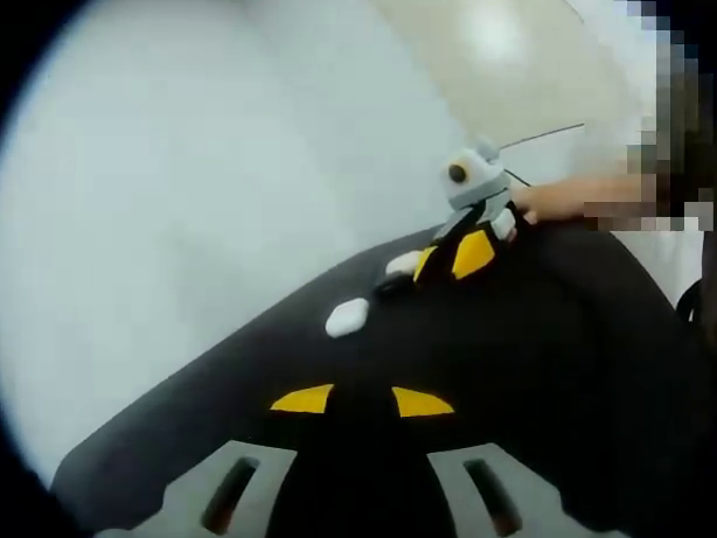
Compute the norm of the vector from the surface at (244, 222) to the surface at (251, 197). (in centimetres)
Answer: 8.1 centimetres
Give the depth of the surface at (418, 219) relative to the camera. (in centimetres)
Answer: 75.8 centimetres
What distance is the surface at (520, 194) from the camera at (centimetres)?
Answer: 29.3 centimetres
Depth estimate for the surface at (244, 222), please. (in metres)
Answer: 0.615 metres
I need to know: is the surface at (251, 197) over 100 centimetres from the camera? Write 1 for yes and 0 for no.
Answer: 0
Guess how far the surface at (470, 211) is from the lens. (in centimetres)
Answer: 23.9 centimetres
